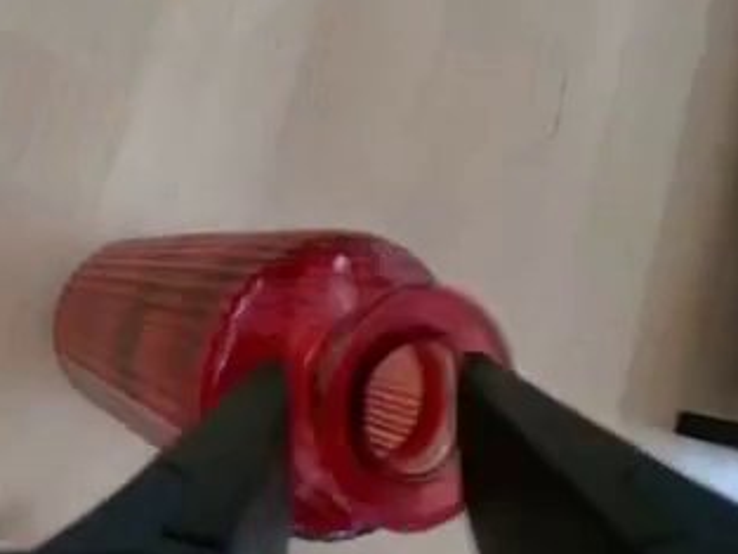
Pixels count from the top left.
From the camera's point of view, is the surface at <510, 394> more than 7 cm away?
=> Yep
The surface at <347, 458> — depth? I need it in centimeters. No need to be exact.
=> That's 10 cm.
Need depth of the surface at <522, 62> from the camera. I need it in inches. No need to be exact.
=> Roughly 12 in.
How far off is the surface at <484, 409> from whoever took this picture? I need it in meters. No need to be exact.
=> 0.09 m.
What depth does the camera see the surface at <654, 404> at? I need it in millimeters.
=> The camera is 346 mm from the surface at <654, 404>.
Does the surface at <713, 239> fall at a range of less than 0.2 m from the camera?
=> Nope
